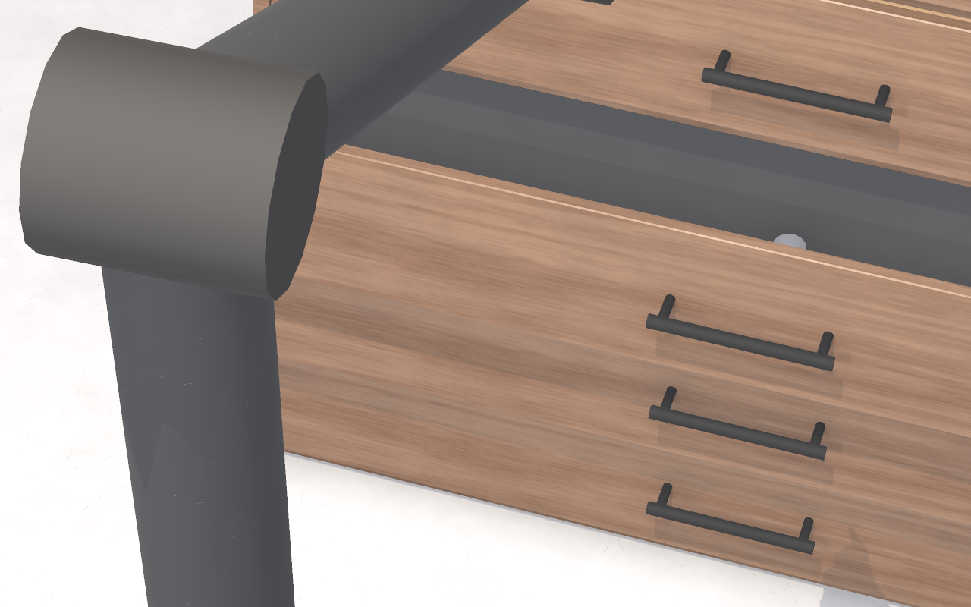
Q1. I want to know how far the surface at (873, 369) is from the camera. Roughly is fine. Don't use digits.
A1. two hundred thirty-two centimetres

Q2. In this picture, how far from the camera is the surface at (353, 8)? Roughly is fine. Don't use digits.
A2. ninety centimetres

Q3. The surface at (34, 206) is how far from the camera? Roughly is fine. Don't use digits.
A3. seventy-seven centimetres

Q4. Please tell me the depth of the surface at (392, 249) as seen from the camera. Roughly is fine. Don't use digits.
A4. two hundred thirty-eight centimetres

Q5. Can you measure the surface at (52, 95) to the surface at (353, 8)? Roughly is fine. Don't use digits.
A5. fifteen centimetres

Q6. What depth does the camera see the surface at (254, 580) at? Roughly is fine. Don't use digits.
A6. ninety-one centimetres

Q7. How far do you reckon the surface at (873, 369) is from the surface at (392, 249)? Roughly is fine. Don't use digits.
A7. thirty-seven centimetres

